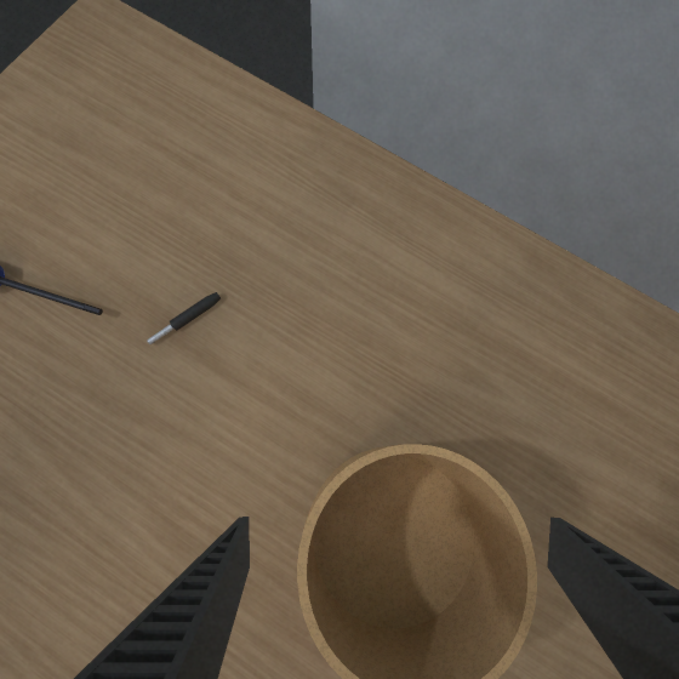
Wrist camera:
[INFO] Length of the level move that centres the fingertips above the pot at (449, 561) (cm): 3
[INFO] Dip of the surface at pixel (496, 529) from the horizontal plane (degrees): 89
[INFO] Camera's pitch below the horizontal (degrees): 76
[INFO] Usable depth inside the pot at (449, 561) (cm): 6
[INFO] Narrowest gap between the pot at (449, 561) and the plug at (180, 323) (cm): 13
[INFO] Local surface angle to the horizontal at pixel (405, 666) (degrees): 89
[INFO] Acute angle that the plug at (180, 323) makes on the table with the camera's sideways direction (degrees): 38
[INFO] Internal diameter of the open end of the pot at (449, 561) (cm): 9
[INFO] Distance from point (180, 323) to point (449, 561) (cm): 21
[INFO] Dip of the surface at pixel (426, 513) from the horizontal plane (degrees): 0
